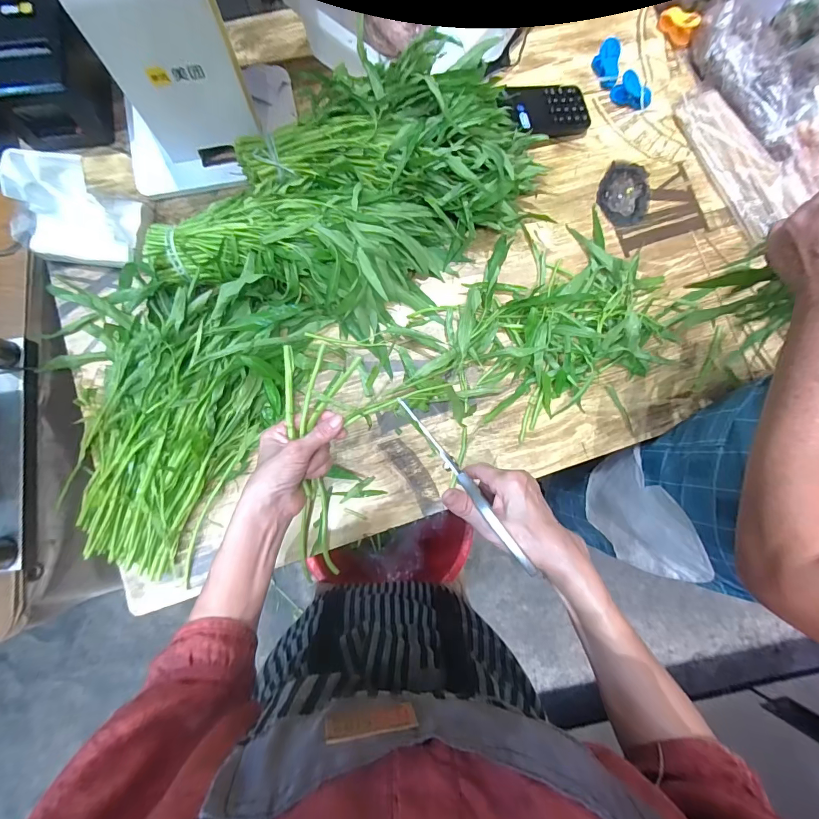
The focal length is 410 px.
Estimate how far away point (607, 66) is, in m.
0.620
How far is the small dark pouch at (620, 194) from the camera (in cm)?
62.6
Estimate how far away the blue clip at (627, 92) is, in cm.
62.2
